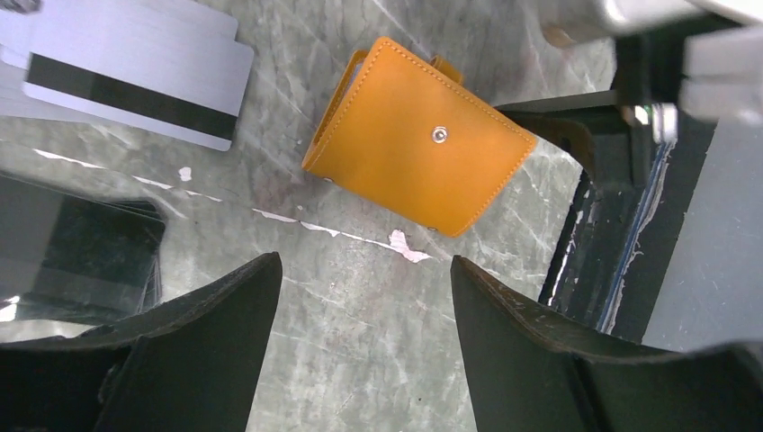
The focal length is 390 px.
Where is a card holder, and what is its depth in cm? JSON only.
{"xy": [414, 144], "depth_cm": 20.2}
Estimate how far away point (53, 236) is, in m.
0.177
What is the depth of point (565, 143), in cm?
18.0
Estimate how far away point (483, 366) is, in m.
0.101
